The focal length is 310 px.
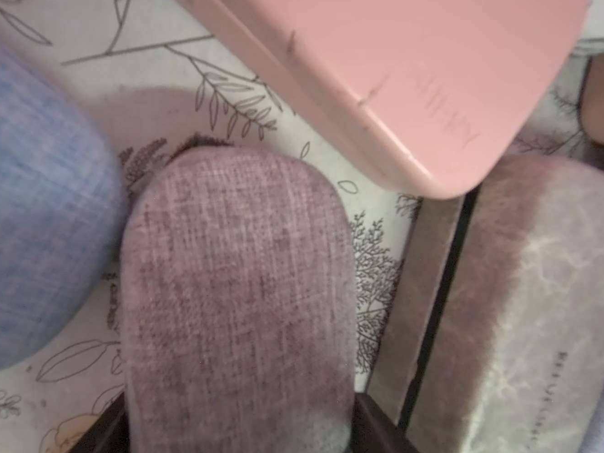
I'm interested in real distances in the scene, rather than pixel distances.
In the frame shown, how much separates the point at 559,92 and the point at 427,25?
9.8 cm

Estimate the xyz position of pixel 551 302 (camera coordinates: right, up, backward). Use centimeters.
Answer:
(7.0, -2.0, -9.9)

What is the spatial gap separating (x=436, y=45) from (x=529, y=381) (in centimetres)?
9.3

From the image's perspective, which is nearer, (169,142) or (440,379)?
(169,142)

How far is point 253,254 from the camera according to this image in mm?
63

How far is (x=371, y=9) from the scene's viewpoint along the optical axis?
0.07 meters

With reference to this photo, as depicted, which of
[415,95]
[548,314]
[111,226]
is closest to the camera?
[111,226]

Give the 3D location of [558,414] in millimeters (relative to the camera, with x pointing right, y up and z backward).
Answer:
(81, -57, -112)

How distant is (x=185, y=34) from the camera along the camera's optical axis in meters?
0.08

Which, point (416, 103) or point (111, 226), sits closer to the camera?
point (111, 226)

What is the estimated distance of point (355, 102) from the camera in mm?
71

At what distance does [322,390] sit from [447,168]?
2.35 inches

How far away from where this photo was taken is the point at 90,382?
0.274 ft

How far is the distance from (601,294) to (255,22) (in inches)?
4.90

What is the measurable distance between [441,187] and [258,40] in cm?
5.7

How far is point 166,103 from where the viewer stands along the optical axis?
0.08m

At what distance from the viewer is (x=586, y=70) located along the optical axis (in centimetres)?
14.3

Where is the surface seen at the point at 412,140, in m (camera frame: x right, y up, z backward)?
(0.025, 0.019, -0.078)

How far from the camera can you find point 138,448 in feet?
0.19

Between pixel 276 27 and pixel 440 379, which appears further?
pixel 440 379

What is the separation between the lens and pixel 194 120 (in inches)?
3.29

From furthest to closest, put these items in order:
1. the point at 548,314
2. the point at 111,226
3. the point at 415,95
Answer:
the point at 548,314, the point at 415,95, the point at 111,226

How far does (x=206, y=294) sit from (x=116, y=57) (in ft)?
0.21
